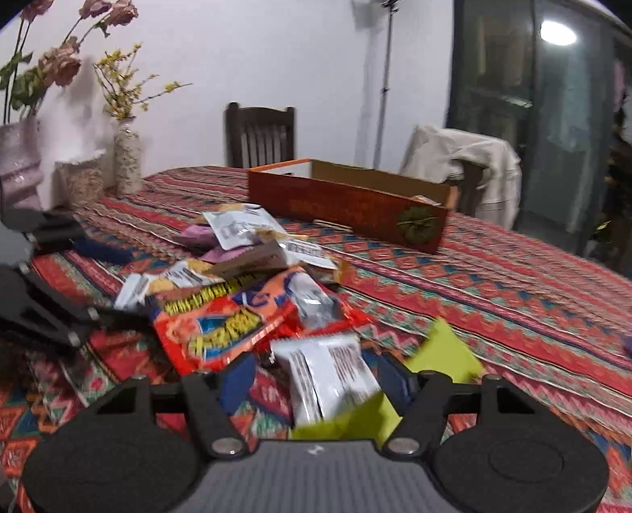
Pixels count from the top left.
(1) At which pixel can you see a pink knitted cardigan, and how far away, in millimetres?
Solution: no pink knitted cardigan visible
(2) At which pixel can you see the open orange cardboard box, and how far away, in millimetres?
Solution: x=349, y=202, 425 millimeters
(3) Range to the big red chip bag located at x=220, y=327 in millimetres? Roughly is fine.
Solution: 190 millimeters
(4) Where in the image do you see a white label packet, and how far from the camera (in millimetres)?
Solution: x=332, y=375, 174 millimeters
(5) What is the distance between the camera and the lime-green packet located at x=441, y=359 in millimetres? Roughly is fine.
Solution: 178 millimeters
